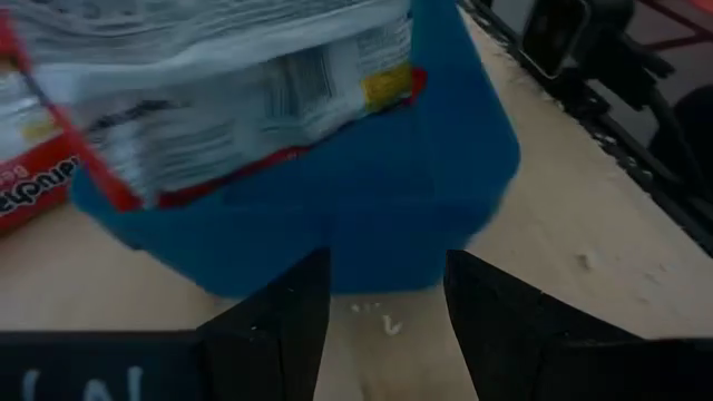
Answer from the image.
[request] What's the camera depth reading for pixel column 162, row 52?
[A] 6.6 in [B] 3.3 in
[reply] [B]
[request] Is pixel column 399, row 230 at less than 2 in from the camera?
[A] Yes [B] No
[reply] [B]
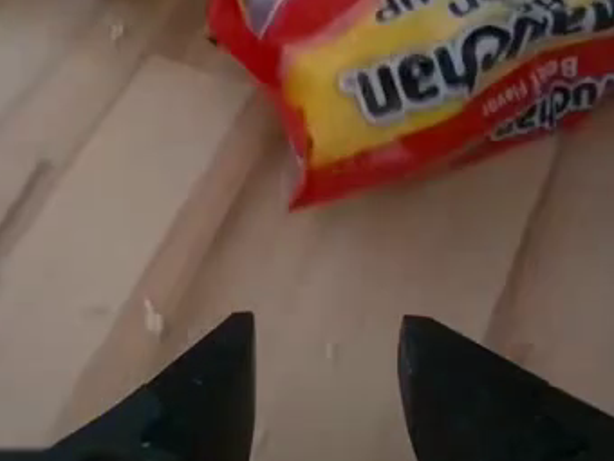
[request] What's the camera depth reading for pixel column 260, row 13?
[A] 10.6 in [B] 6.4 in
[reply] [B]
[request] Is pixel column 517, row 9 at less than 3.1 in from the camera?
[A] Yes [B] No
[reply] [B]
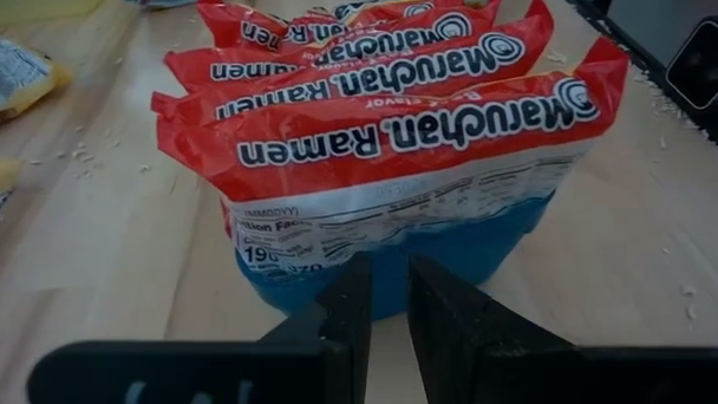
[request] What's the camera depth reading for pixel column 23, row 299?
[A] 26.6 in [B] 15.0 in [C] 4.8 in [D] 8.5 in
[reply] [D]
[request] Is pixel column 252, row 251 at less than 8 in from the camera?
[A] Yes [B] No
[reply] [A]
